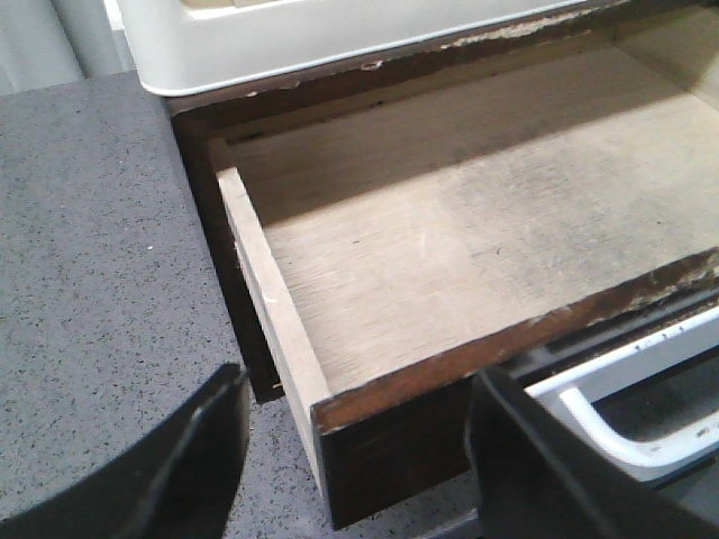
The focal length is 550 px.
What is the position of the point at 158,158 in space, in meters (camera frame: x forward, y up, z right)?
(0.552, 0.086, -0.201)

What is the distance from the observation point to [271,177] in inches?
12.16

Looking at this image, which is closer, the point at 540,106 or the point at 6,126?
the point at 540,106

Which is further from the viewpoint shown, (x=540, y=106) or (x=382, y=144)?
(x=540, y=106)

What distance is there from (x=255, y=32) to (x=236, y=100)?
0.026 metres

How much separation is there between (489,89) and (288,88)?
0.647 ft

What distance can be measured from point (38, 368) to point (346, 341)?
25.4cm

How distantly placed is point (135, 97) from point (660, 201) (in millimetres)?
563

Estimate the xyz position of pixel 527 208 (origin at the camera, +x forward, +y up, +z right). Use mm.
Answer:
(303, 20, 92)

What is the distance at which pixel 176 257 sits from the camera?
0.450 m

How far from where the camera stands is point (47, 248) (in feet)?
1.521

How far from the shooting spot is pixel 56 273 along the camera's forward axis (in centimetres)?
44.3

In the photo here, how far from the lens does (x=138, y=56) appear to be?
0.686ft

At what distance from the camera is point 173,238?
0.467 metres

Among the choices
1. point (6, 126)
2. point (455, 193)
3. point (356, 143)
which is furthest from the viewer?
point (6, 126)

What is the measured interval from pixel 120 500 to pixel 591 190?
0.989 feet

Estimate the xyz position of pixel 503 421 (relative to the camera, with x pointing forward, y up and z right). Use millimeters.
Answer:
(88, -28, 23)

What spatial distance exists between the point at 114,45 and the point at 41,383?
18.41 inches

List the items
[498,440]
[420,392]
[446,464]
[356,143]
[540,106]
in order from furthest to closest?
1. [540,106]
2. [356,143]
3. [446,464]
4. [420,392]
5. [498,440]

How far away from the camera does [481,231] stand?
291 millimetres

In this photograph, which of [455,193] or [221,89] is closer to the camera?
[221,89]

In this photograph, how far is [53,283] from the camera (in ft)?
1.426

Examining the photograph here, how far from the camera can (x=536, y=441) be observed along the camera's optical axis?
7.8cm
